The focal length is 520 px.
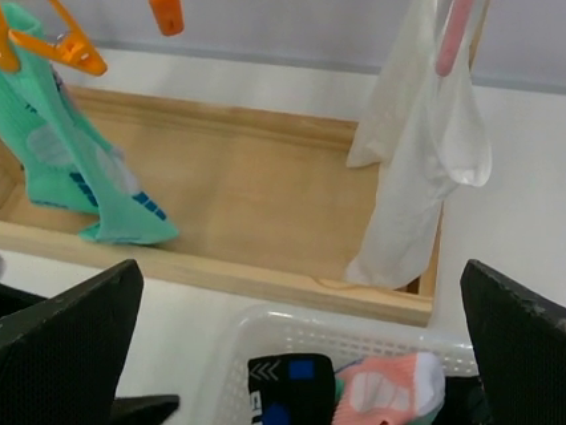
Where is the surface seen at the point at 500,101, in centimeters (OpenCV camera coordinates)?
(31.2, -15.9, 72.6)

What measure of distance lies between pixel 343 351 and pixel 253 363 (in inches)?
3.30

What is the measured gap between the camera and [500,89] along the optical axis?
29.09 inches

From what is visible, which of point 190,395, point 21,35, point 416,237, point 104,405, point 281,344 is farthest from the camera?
point 190,395

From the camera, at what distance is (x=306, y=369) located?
0.475 metres

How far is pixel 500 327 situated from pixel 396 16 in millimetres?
677

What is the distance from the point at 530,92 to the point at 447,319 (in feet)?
1.251

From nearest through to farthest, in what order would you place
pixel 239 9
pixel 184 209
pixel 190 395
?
pixel 190 395
pixel 184 209
pixel 239 9

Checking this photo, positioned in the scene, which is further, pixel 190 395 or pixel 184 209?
pixel 184 209

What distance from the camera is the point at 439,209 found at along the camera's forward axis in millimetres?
367

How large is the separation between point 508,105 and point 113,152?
0.536 meters

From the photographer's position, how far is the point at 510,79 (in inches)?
29.61

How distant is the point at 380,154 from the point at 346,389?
289 mm

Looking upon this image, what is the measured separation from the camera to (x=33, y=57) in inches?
13.77

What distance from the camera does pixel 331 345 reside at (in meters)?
0.486

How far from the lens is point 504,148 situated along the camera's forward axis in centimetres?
68.1

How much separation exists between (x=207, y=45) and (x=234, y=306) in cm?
45.2

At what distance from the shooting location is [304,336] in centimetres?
48.7

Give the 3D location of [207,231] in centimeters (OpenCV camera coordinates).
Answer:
(-9.1, 2.3, 64.7)

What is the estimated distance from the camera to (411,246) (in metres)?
0.398

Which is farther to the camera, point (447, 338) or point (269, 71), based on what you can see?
point (269, 71)

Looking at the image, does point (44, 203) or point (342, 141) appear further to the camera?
point (342, 141)

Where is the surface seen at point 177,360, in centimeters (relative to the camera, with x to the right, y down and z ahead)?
(-11.3, 15.9, 56.9)
